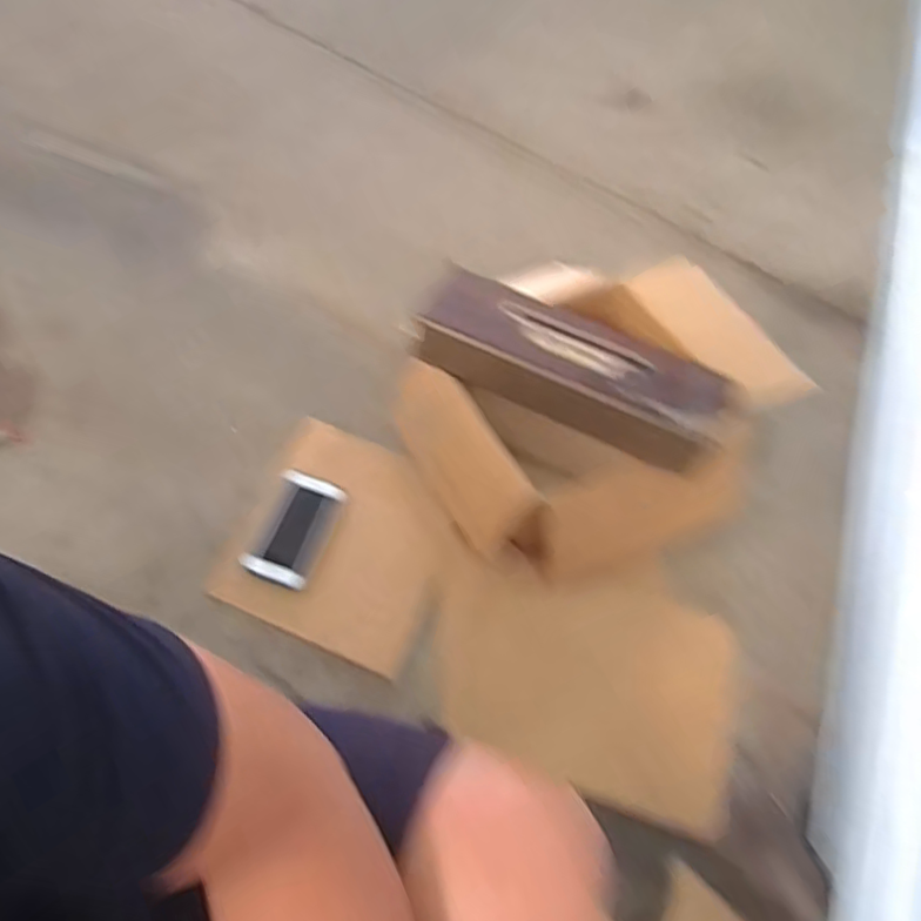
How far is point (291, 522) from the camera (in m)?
0.886
